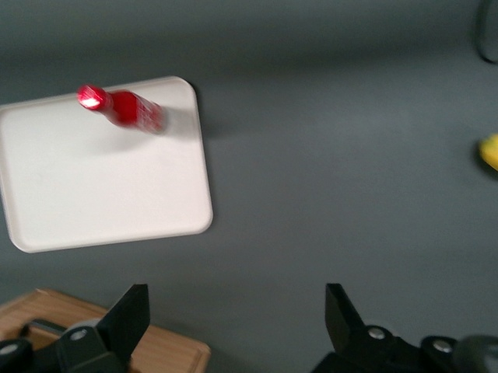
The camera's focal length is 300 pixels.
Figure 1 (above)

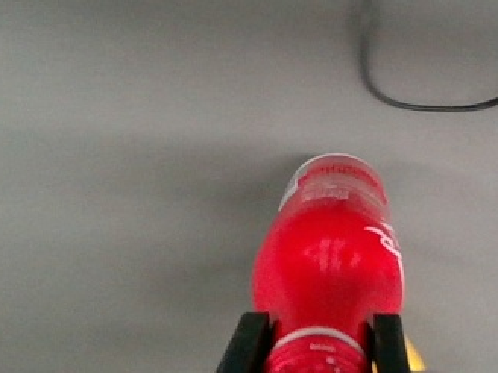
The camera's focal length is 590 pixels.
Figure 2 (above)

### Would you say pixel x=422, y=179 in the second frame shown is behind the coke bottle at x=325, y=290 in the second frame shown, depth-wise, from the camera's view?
yes

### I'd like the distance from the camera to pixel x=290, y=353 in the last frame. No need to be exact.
5 inches

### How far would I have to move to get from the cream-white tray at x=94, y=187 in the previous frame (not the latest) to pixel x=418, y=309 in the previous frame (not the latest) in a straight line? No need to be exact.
24 inches

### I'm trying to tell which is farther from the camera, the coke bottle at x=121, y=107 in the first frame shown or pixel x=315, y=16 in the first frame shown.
pixel x=315, y=16 in the first frame shown

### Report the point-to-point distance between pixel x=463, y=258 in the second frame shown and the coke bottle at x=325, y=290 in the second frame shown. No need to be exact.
8 inches

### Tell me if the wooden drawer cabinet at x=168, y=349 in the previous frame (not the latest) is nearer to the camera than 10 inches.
no

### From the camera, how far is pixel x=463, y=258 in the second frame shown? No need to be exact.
13 inches

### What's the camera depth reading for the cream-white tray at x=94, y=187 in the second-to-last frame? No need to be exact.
21 inches

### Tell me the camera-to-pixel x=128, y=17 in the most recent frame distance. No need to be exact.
14 inches

